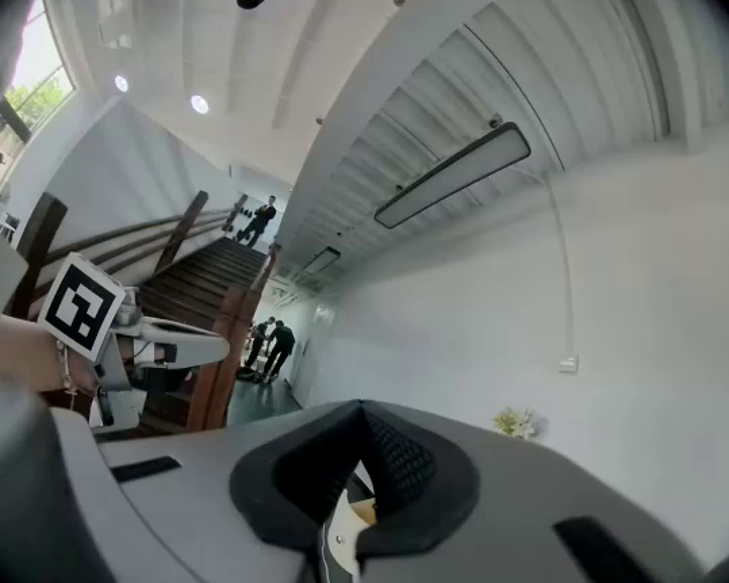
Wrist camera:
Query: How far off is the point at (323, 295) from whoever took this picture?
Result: 4.41m
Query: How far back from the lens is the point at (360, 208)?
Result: 2.21m
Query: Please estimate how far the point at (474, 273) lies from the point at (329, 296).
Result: 3.05m
